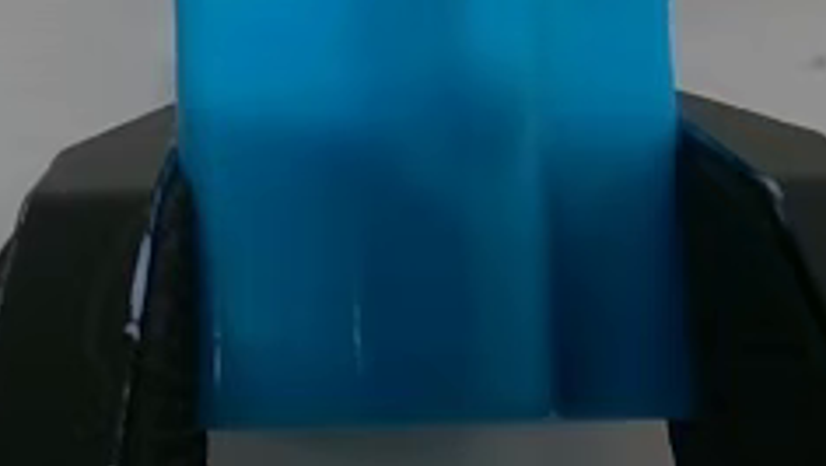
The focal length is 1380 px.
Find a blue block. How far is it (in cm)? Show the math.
Pixel: (425, 120)
Endpoints: (192, 180), (671, 156)
Size in the image = √((671 − 192)² + (180 − 156)²) = 480 px
Real size ≈ 2.9 cm
Depth = focal length × real size / size in the image = 1380 × 2.9 / 480 = 8.3 cm
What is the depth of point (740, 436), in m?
0.075
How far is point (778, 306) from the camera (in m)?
0.070
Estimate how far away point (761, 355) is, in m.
0.072
